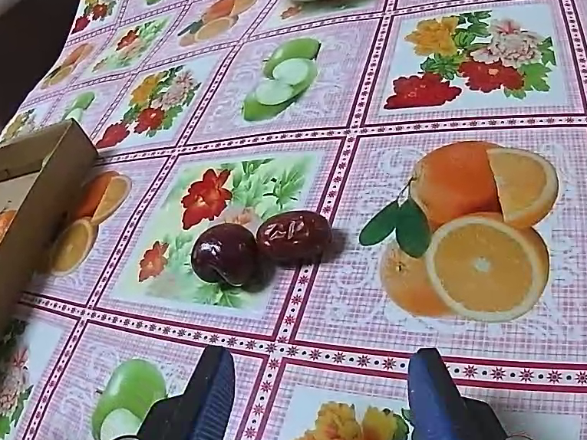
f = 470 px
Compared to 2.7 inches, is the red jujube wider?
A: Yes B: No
B

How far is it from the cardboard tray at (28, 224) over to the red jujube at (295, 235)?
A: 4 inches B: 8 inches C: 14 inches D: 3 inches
B

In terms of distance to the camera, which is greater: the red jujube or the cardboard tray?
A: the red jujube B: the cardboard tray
B

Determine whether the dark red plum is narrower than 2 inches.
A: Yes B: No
A

